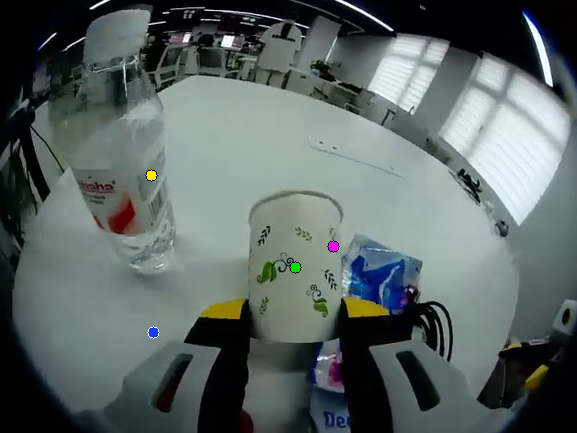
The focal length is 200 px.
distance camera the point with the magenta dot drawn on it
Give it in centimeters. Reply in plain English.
About 10.6 cm from the camera.

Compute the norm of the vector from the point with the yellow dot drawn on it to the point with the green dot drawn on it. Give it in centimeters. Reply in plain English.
Roughly 8.9 cm.

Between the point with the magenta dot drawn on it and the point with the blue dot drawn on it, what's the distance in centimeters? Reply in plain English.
I'd say 14.6 cm.

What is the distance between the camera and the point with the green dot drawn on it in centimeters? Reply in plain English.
Depth: 9.3 cm.

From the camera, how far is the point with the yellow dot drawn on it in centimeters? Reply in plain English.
Roughly 8.1 cm from the viewpoint.

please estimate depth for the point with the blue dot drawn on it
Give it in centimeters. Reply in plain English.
I'd estimate 10.1 cm.

